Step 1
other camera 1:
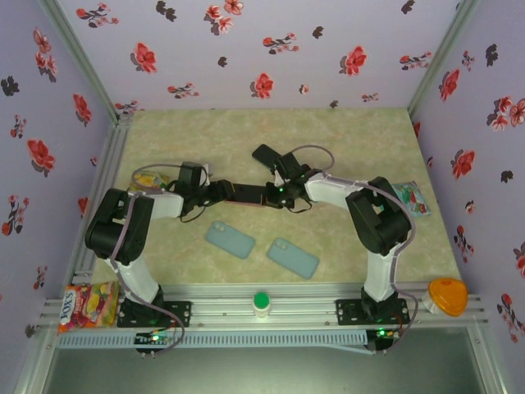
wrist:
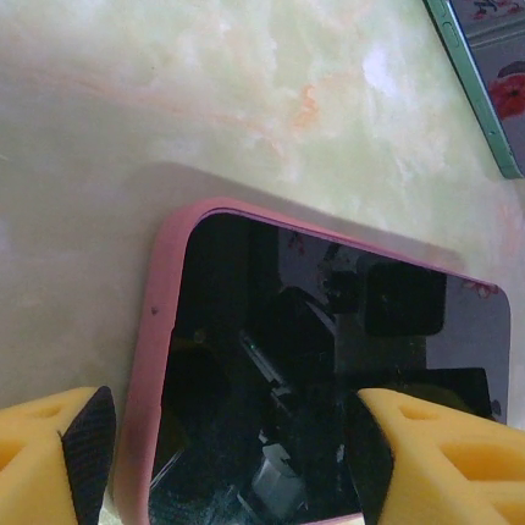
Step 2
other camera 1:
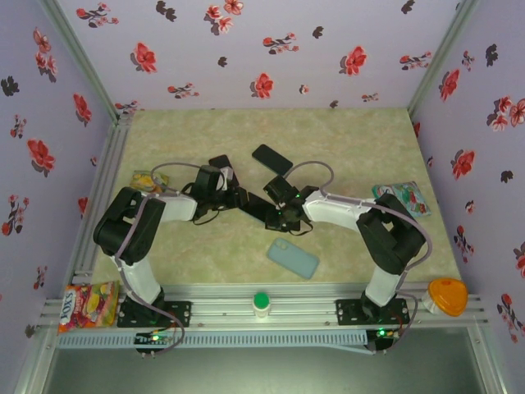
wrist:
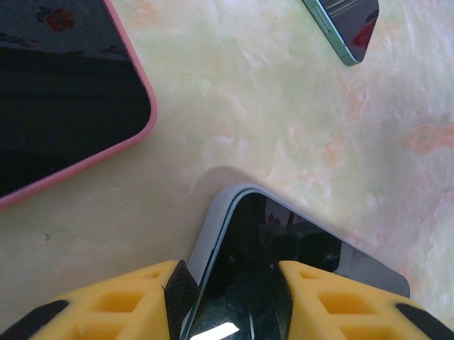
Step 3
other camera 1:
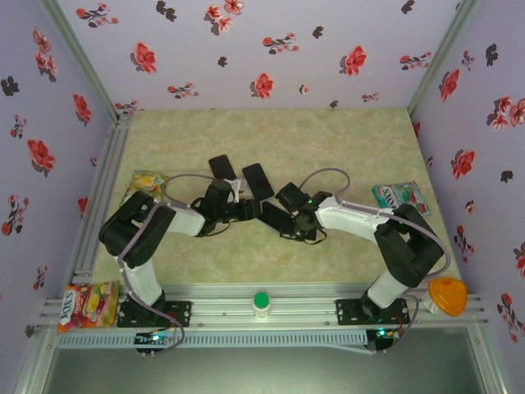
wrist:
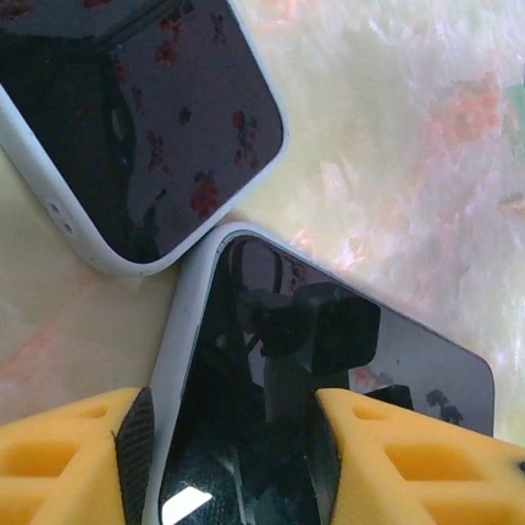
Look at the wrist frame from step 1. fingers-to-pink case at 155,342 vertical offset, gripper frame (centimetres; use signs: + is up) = +0.6
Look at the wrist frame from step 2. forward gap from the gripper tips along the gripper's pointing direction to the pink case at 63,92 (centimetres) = 0.7
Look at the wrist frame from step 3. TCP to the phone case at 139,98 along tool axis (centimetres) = 3.6
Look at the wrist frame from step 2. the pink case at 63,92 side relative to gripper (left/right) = left
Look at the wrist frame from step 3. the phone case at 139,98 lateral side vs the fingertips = left
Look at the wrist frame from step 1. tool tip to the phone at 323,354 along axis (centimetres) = 2.4
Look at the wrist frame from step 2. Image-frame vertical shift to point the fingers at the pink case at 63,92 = up
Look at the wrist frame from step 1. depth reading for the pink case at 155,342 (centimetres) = 9.7
